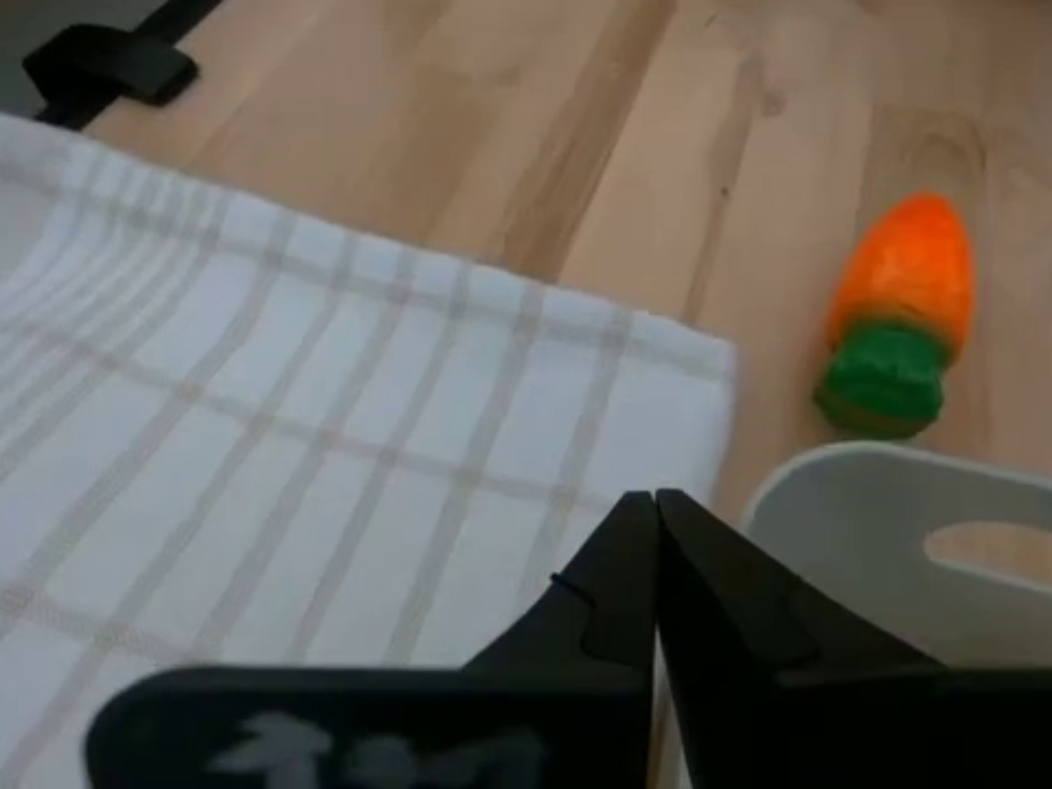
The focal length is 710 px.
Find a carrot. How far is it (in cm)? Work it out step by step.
Pixel: (901, 305)
Edges: (836, 294), (965, 337)
Apparent size = sqrt((965 - 836)^2 + (337 - 294)^2) = 136 px
Actual size ≈ 3.6 cm
Depth = focal length * actual size / apparent size = 710 * 3.6 / 136 = 18.8 cm
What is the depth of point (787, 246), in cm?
24.4
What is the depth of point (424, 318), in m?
0.201
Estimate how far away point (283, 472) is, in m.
0.176
